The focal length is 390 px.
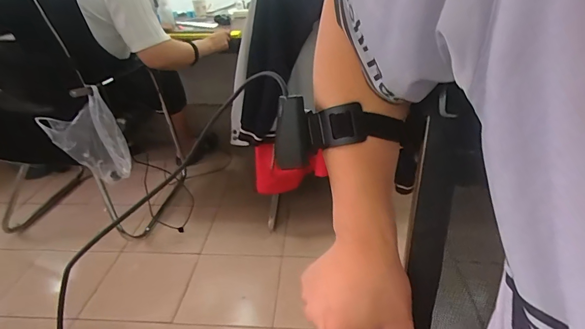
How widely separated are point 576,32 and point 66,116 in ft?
4.329

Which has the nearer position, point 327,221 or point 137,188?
point 327,221

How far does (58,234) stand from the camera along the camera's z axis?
1.527 metres

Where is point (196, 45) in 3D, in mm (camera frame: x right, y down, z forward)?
(-340, -421, 1370)

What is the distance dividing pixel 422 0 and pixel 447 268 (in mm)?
243

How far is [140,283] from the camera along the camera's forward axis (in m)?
1.306

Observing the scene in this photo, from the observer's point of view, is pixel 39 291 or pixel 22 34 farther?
pixel 39 291

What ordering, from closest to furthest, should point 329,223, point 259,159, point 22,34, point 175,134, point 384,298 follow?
1. point 384,298
2. point 22,34
3. point 259,159
4. point 329,223
5. point 175,134

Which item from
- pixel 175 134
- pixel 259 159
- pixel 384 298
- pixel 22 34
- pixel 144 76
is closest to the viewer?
pixel 384 298

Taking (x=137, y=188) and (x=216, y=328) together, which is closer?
(x=216, y=328)

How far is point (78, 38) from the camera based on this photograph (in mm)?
1140

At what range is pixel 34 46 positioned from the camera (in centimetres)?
102.9

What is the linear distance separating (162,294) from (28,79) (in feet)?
2.551

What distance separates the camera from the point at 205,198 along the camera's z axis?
1787 millimetres

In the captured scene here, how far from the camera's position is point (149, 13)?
123.5 cm

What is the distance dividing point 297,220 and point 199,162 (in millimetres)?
721

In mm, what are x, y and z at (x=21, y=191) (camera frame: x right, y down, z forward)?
(-1226, 123, 1753)

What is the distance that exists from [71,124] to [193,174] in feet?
2.495

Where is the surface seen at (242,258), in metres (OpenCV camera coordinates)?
(-0.178, 0.337, 1.397)

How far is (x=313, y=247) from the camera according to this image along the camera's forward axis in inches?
57.28

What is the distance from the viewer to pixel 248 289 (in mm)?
1272

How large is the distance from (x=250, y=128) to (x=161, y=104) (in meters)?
0.557

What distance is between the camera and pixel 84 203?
66.45 inches
